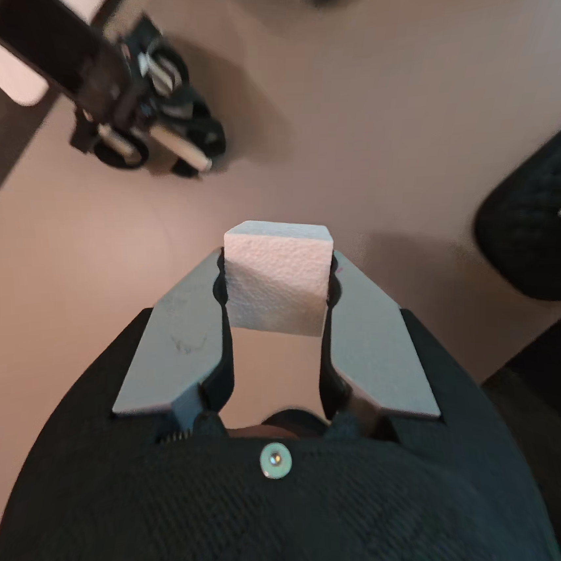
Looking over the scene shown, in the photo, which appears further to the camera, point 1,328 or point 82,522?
point 1,328

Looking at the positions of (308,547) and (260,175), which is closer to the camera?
(308,547)

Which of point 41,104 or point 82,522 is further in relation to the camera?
point 41,104

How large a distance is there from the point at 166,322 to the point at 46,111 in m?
0.395

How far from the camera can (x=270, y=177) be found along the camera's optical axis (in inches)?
11.24

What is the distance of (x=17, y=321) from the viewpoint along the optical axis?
34.7 cm

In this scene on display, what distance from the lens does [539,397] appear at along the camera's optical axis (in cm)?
24.8

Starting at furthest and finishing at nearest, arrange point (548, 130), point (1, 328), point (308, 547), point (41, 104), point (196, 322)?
point (1, 328) > point (41, 104) > point (548, 130) > point (196, 322) > point (308, 547)

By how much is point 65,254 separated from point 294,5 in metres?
0.380

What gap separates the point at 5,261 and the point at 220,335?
1.403 ft

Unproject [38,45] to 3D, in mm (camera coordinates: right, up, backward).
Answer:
(-147, 143, -156)

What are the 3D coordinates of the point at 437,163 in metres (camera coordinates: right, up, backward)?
(0.156, 0.118, -0.263)

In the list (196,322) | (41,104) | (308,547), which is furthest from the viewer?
(41,104)

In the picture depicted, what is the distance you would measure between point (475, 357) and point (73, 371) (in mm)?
477

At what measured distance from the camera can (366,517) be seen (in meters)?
0.044

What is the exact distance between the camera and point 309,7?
0.260 metres

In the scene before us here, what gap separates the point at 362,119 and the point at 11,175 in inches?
16.72

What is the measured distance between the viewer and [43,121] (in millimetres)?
312

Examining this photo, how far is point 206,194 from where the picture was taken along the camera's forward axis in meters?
0.297

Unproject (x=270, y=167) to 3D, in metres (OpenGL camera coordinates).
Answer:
(-0.010, 0.123, -0.284)

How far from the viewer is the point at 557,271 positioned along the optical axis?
0.243 metres

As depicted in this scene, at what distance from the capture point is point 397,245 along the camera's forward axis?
27.7 cm

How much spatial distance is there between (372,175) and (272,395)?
267 millimetres
